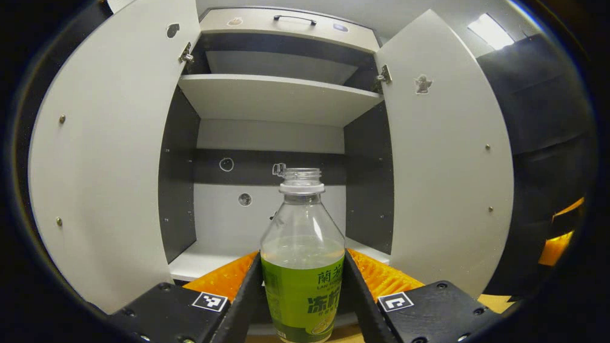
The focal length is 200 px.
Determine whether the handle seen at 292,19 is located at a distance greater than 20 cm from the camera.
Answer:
yes
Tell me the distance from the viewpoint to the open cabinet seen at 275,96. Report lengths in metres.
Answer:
0.413 m
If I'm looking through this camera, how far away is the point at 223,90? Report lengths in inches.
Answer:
14.4 in
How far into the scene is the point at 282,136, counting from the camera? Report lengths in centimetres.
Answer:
56.9 cm
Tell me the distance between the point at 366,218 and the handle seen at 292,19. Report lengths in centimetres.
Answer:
62.4 cm
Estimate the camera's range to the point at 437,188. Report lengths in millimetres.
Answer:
264 mm
